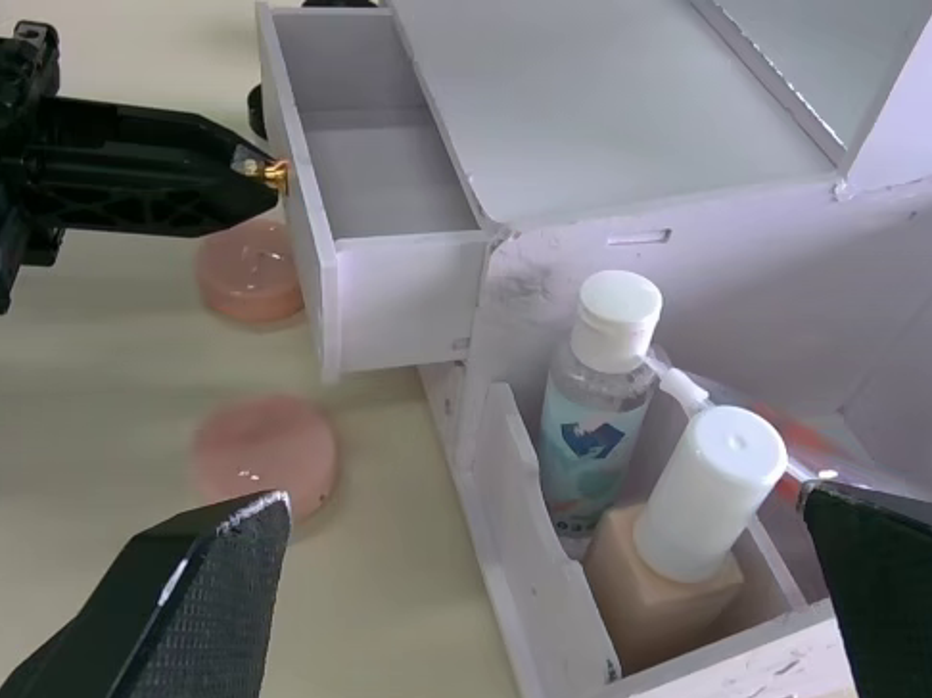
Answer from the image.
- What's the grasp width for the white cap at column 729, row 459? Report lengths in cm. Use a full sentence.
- The breadth of the white cap at column 729, row 459 is about 2.4 cm.
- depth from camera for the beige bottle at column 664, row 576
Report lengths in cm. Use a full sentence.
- Looking through the camera, the beige bottle at column 664, row 576 is about 19.9 cm away.
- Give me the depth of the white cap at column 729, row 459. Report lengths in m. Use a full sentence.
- The camera sees the white cap at column 729, row 459 at a depth of 0.172 m.
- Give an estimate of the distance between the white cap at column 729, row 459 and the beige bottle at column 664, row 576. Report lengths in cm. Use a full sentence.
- The distance of the white cap at column 729, row 459 from the beige bottle at column 664, row 576 is about 4.2 cm.
